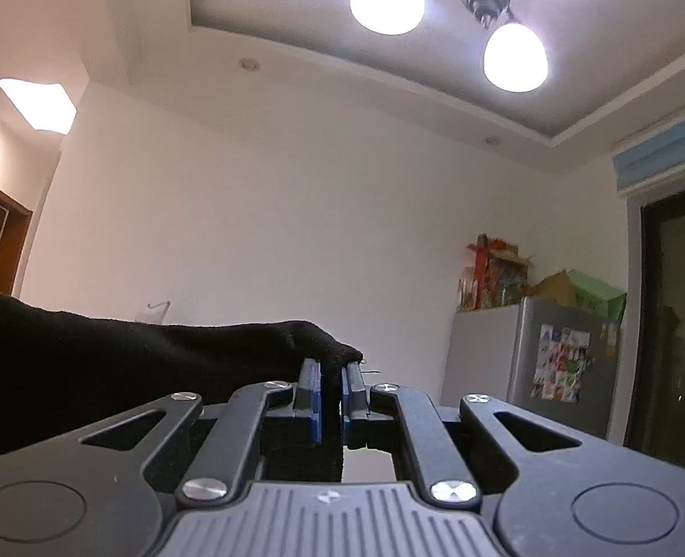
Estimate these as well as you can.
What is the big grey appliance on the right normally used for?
Keeping food cold

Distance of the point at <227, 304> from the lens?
~5 ft

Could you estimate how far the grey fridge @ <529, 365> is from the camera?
~4 ft

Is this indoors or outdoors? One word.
Indoors

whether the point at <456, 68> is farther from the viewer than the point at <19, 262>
no

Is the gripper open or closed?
Nearly closed, on black fabric

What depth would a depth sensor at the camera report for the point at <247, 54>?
~5 ft

